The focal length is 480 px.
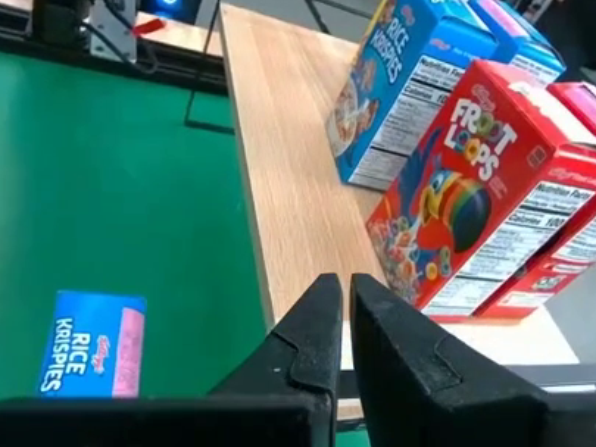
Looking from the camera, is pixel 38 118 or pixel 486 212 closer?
pixel 486 212

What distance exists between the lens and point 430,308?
248 mm

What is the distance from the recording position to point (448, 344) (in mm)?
71

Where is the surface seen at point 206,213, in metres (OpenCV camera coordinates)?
(-0.088, -0.009, 0.465)

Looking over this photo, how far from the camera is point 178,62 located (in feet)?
2.001

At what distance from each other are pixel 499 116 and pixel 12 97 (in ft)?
1.523

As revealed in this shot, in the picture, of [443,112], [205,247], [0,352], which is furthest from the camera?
[205,247]

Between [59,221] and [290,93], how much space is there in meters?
0.216

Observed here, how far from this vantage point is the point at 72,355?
20.3 centimetres

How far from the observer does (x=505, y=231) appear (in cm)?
21.0

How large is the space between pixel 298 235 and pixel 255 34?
9.88 inches

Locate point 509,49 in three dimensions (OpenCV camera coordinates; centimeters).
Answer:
(12.4, -10.2, 27.7)

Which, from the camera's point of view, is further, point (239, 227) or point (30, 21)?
point (30, 21)

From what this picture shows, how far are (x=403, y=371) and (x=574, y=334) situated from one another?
213.2 cm

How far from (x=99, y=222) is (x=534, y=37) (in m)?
0.354

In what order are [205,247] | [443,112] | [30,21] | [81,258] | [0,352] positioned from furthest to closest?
[30,21]
[205,247]
[81,258]
[0,352]
[443,112]

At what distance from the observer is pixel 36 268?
1.181 ft

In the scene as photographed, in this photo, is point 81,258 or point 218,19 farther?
point 218,19

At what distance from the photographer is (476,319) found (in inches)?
10.87

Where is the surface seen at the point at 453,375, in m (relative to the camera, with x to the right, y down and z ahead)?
(0.021, 0.020, 0.063)

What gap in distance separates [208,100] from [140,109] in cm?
9.3

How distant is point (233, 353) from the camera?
1.220 ft

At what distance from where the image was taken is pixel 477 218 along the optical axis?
21.5cm
